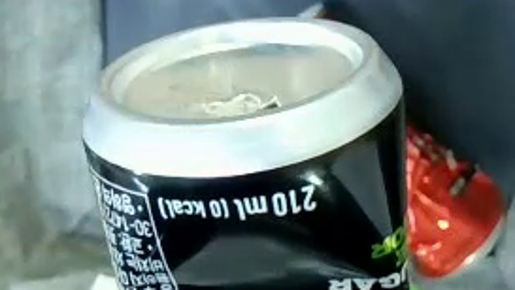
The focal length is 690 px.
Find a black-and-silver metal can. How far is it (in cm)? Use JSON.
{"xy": [255, 255], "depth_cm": 9.9}
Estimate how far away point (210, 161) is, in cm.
9.5
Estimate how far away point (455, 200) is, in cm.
28.6
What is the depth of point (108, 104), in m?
0.104
